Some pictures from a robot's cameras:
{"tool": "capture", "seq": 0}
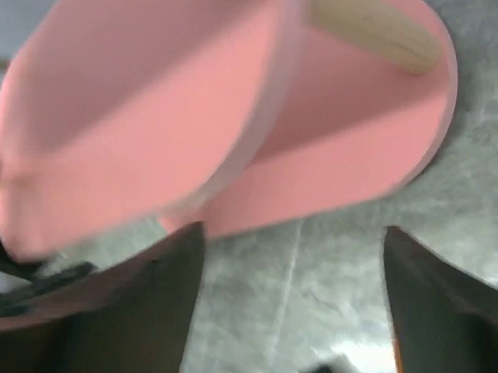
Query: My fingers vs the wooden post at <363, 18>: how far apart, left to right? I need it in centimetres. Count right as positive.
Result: +3.4
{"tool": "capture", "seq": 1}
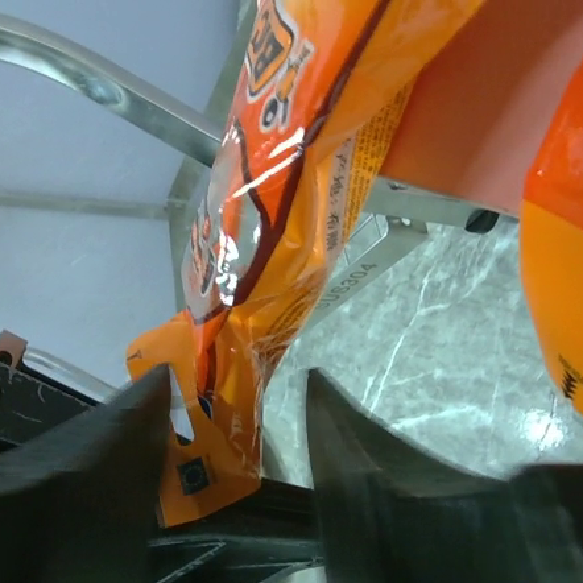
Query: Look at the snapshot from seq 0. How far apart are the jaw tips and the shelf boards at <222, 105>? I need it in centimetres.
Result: 7.3
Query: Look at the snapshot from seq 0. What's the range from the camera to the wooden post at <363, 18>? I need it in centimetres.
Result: 22.3
